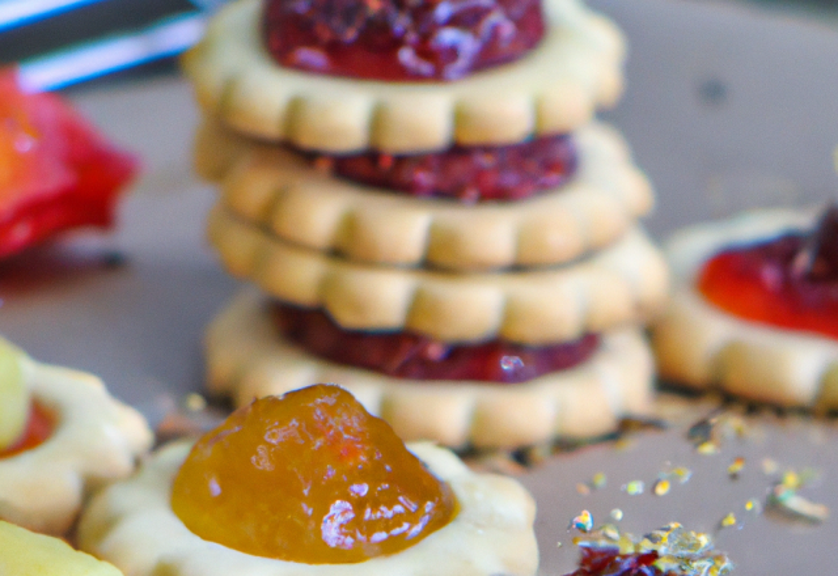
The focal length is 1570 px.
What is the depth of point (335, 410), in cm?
14.5
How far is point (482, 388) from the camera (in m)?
0.192
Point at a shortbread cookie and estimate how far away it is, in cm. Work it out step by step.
Position in the image: (453, 293)
Opposite edges: (225, 266), (661, 305)
Size in the image = √((661 - 225)² + (305 - 266)²) = 438 px
Actual size ≈ 5.3 cm
Distance = focal length × actual size / size in the image = 1570 × 5.3 / 438 = 19.0 cm
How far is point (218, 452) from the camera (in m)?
0.146
